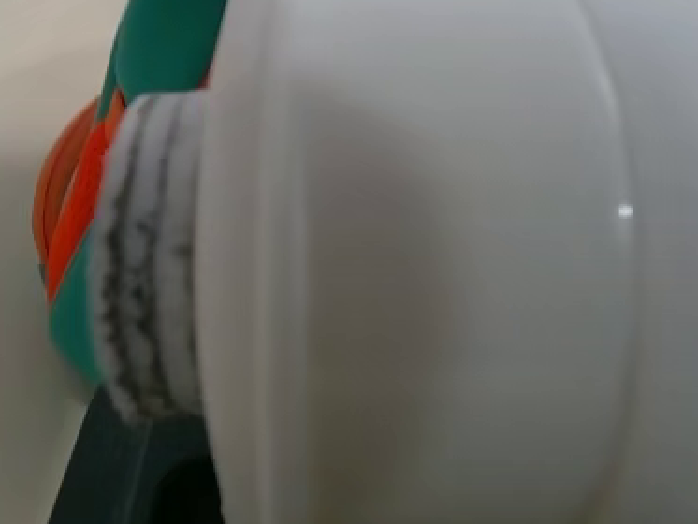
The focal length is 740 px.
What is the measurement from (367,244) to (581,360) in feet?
0.067

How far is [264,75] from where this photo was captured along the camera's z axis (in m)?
0.064

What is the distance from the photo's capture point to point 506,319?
0.207 ft

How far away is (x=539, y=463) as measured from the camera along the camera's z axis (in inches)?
2.58

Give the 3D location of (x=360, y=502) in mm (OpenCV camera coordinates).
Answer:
(1, 21, 67)

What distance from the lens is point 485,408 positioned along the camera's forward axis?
0.209 ft

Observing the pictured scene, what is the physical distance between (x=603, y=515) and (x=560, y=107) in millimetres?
37

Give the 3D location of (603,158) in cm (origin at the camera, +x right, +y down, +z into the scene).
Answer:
(2.2, -0.9, 6.4)

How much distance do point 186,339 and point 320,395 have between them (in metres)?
0.013

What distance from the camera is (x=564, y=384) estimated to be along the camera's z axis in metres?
0.064

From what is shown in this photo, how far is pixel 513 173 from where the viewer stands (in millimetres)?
63

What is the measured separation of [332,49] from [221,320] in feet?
0.084

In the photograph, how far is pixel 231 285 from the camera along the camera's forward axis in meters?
0.062

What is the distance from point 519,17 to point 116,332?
0.152 feet

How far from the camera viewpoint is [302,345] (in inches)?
2.43

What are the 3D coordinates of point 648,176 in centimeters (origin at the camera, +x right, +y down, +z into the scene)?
(2.6, -0.7, 6.4)

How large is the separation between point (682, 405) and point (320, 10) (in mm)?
47

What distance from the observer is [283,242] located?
61 mm
